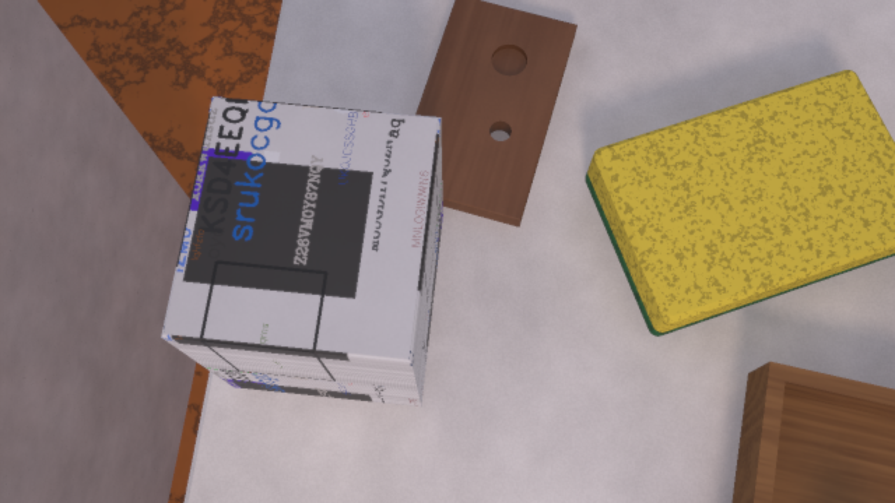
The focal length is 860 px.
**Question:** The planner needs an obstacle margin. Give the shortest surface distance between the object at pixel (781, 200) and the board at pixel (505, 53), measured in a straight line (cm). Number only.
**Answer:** 1.9

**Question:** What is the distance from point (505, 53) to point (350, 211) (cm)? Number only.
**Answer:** 13.9

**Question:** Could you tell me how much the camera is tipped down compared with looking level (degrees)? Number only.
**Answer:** 72

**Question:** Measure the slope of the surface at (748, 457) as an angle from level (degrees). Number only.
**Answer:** 90

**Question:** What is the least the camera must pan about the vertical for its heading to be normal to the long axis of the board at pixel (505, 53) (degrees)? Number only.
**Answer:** 73

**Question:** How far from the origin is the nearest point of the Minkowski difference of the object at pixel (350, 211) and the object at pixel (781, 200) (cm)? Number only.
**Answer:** 5.8

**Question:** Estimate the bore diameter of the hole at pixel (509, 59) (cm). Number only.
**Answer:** 1.5

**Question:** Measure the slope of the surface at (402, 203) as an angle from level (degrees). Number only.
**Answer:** 0

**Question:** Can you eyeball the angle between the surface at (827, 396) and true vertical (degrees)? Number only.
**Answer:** 4

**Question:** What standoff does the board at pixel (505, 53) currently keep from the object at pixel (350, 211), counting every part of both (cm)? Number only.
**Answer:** 0.4

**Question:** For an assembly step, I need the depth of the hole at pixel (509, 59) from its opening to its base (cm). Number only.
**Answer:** 0.3

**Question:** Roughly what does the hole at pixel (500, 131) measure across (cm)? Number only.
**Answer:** 0.9

